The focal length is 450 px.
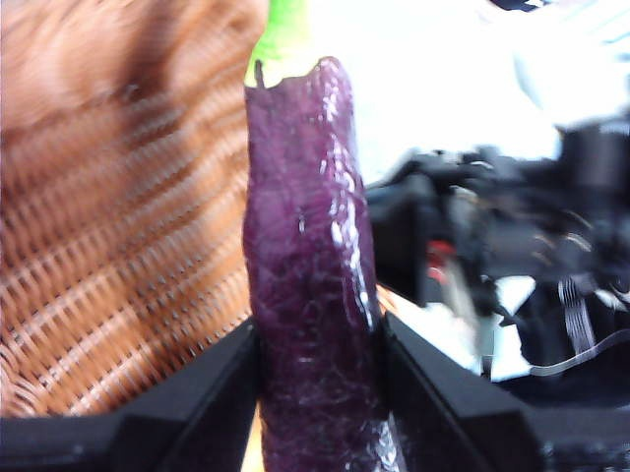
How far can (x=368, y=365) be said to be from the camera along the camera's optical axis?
0.340ft

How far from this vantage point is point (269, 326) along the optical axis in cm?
10.8

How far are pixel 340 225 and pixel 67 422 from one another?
0.219 feet

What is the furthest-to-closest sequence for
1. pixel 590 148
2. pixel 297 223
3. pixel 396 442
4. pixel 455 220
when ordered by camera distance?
pixel 455 220, pixel 590 148, pixel 297 223, pixel 396 442

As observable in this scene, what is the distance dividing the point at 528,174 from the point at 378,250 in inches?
3.53

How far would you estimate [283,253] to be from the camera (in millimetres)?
108

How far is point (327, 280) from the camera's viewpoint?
4.14 inches

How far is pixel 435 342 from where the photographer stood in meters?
0.331

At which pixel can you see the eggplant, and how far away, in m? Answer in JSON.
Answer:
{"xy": [310, 285], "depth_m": 0.106}

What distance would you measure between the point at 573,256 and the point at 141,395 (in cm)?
22.7

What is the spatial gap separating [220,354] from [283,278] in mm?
23

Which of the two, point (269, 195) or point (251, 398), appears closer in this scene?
point (251, 398)

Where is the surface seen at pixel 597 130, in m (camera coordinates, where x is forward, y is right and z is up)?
(0.216, 0.132, 0.051)

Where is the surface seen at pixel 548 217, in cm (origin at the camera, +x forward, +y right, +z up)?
(23.5, 11.8, 1.0)

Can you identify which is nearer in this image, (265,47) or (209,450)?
(209,450)

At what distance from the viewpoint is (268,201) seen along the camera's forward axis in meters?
0.111

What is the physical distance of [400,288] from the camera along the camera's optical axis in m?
0.252

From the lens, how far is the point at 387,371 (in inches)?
3.69
